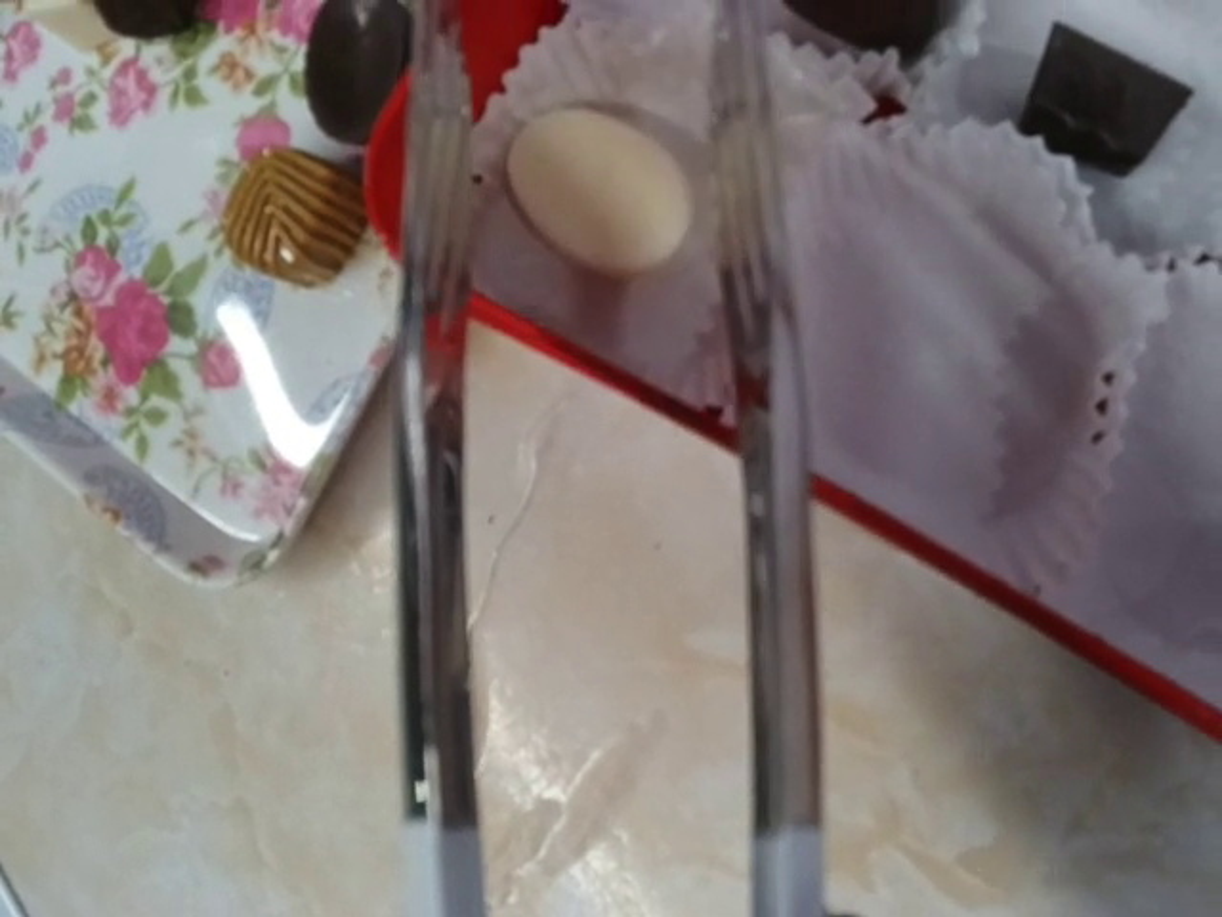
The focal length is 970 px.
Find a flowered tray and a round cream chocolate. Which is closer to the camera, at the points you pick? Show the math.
Flowered tray: at (193, 390), depth ≈ 22.1 cm
Round cream chocolate: at (600, 190), depth ≈ 18.0 cm
Depths: 18.0 < 22.1
Closer: round cream chocolate
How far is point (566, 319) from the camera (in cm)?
18.4
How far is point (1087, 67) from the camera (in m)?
0.150
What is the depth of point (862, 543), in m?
0.182
